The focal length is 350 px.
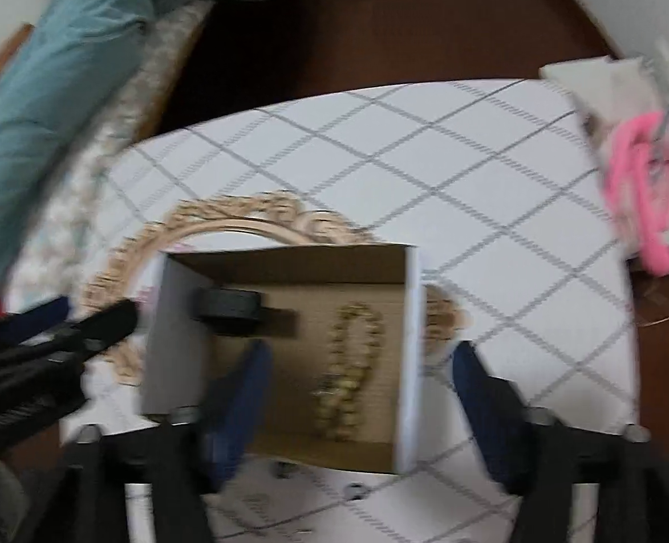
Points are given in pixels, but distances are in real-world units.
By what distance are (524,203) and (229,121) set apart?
31.3cm

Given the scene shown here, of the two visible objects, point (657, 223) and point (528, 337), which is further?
point (657, 223)

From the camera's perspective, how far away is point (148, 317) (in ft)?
0.73

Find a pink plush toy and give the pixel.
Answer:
(665, 176)

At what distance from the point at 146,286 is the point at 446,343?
11.31 inches

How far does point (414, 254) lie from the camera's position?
181 mm

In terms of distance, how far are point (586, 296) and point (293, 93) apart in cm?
100.7

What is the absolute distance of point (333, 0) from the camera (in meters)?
1.10

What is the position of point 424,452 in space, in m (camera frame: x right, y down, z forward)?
(0.059, 0.125, 0.213)

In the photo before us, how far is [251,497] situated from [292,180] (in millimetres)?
274

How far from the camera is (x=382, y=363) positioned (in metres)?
0.24

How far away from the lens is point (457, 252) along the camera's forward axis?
0.25 m

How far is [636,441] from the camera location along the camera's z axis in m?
0.06

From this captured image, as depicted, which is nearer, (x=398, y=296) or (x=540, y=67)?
(x=398, y=296)

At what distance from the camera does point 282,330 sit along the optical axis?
26.6cm

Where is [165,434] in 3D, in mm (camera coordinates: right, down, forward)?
(-43, 41, 74)

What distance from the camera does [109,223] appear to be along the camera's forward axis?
374mm

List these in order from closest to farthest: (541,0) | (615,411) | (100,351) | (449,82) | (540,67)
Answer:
(100,351), (615,411), (449,82), (540,67), (541,0)
